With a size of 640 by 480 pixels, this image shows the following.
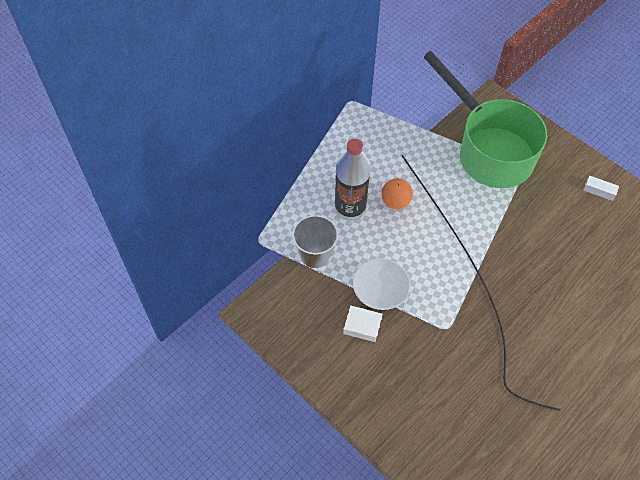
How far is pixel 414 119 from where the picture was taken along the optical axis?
8.720 ft

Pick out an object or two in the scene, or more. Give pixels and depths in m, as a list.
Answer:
- pot (496,136): 1.699 m
- cup (315,240): 1.553 m

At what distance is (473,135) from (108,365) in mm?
1227

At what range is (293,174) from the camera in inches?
85.63

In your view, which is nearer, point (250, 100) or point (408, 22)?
point (250, 100)

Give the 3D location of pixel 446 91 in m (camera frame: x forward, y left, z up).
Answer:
(2.725, -0.455, 0.535)

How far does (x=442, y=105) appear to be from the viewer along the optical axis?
2691 mm

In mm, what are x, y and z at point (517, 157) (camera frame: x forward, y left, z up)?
(1669, -436, 182)

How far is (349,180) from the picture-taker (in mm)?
1463

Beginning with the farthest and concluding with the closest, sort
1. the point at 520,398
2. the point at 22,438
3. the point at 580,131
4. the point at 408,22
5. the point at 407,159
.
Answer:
the point at 408,22
the point at 580,131
the point at 22,438
the point at 407,159
the point at 520,398

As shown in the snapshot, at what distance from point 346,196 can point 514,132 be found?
45.5cm

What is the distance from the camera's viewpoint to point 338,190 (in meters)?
1.517

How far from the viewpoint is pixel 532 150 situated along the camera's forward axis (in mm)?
1675

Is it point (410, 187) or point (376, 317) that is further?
point (410, 187)

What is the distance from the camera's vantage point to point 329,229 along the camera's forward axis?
150.9 cm

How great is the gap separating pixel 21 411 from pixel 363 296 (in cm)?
117.4

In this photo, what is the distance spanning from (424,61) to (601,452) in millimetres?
1790

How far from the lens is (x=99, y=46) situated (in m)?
1.310
